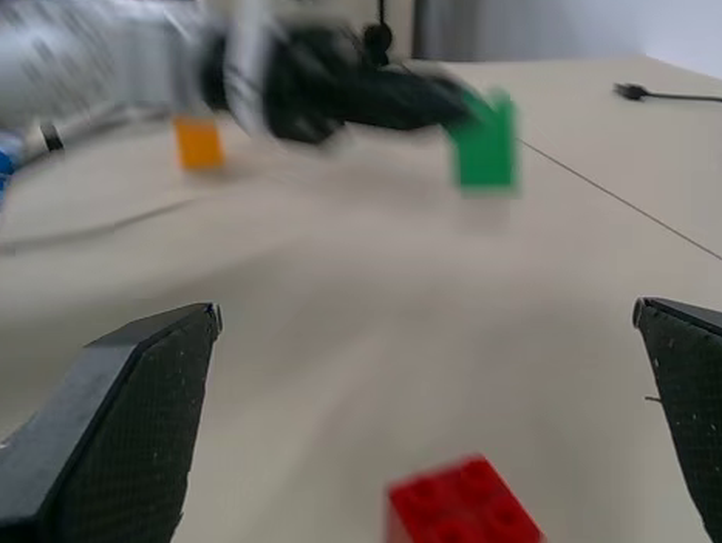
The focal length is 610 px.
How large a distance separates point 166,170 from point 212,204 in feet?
0.244

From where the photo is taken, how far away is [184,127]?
45.2 cm

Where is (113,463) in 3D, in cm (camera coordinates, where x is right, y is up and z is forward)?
(-2.7, -2.1, 6.7)

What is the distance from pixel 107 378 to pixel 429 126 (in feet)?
0.799

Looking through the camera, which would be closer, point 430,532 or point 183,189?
point 430,532

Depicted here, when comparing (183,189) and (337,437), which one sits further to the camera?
(183,189)

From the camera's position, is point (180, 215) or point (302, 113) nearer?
point (302, 113)

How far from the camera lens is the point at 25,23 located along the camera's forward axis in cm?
30.2

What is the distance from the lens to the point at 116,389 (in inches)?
2.76

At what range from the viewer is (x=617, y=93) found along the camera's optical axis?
0.686m

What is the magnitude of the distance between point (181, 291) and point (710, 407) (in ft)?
0.920

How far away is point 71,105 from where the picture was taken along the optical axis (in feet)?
1.048

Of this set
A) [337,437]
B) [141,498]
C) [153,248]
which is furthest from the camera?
[153,248]

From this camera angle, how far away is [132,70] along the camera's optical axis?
0.315 metres

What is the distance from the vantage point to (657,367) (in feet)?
0.312

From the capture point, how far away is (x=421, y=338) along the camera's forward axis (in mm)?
285

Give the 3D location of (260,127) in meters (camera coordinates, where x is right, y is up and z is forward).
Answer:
(-0.051, 0.074, 0.317)

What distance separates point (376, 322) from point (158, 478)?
22.0 centimetres

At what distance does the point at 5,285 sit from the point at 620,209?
376 mm

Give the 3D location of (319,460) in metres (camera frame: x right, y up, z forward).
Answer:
(-0.015, -0.068, 0.223)

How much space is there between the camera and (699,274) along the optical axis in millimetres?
337

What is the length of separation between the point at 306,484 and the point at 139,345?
0.151 metres

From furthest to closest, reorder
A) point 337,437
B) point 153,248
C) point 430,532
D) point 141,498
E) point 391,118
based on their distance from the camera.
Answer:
point 153,248 → point 391,118 → point 337,437 → point 430,532 → point 141,498
